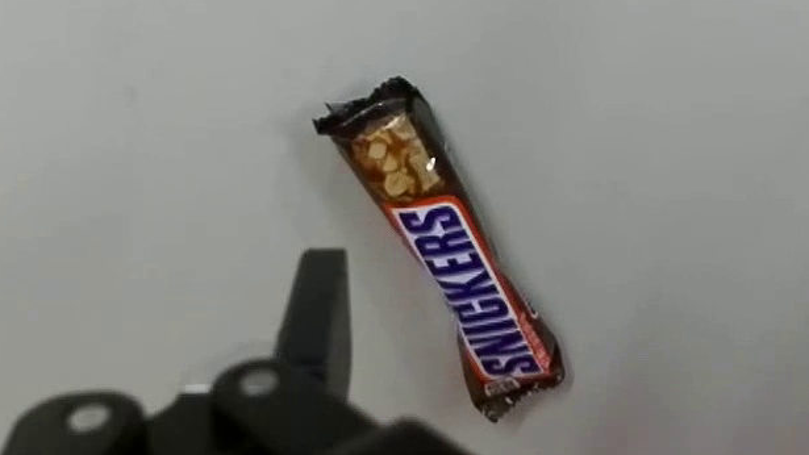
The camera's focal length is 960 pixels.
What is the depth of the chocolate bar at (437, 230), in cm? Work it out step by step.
Actual size ~ 12.3 cm
Edge pixels: (360, 96), (531, 394)
Size in the image = sqrt((531 - 360)**2 + (394 - 96)**2) = 344 px
Distance = focal length * actual size / size in the image = 960 * 12.3 / 344 = 34.3 cm
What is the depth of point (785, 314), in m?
0.366
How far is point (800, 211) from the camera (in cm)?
35.1
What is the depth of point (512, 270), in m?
0.352
